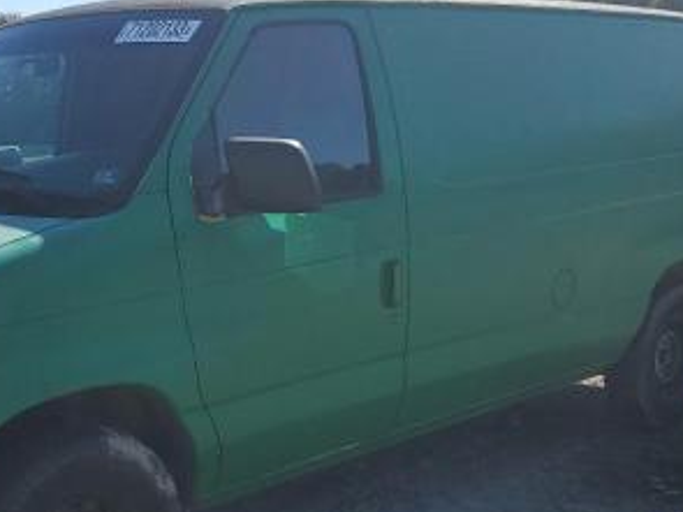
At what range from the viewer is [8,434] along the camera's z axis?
3.35 meters

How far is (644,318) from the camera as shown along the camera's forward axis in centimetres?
599

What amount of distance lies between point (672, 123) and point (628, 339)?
3.81ft

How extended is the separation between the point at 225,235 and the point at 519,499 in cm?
227

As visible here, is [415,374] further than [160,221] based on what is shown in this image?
Yes

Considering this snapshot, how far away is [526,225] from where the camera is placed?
16.5 feet

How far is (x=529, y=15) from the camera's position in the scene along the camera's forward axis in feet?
17.4

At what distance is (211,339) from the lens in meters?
3.74

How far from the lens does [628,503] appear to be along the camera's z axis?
5.23 metres

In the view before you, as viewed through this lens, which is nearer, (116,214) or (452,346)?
(116,214)

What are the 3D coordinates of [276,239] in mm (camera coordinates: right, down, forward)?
(-233, -57, 3938)

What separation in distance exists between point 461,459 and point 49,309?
3070mm

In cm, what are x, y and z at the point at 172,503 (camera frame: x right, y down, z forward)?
(-57, 83, 363)

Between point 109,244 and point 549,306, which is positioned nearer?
point 109,244

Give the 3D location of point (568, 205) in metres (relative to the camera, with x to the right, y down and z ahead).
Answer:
(1.04, -0.23, 5.27)

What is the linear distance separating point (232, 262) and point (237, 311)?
0.56 ft

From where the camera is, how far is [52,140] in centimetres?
390

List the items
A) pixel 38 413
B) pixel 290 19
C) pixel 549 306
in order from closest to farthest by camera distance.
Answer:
1. pixel 38 413
2. pixel 290 19
3. pixel 549 306

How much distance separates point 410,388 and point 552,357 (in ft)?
3.49

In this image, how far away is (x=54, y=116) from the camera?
3996 mm

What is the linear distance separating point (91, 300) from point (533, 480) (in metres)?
2.89

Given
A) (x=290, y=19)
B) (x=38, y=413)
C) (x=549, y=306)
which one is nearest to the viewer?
(x=38, y=413)

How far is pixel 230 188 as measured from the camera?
372cm
